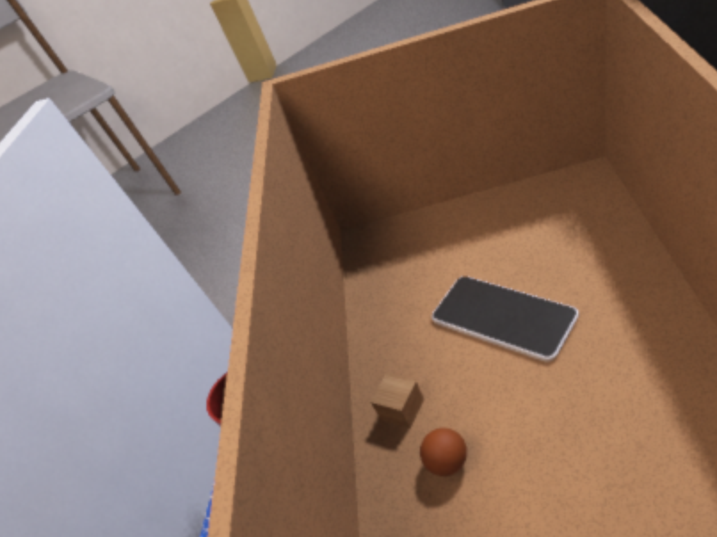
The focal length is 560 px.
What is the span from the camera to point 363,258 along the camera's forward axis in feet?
2.445

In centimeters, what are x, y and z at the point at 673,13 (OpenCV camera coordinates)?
(36.5, -29.7, 63.4)

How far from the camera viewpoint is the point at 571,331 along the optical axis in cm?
55.7

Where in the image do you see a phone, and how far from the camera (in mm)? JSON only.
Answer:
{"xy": [506, 317], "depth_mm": 589}

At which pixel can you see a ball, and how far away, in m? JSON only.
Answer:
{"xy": [443, 452], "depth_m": 0.468}

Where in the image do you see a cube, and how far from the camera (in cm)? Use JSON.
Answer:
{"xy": [397, 400], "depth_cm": 52.9}

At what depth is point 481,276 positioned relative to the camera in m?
0.655

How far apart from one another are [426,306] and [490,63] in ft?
0.946

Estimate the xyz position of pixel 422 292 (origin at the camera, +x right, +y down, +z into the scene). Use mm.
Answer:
(77, 29, 668)

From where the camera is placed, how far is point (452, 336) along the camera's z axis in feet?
1.984

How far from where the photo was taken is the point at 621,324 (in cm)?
54.3

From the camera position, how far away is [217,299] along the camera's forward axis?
1.916m

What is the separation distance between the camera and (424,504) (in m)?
0.482

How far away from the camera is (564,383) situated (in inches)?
20.40
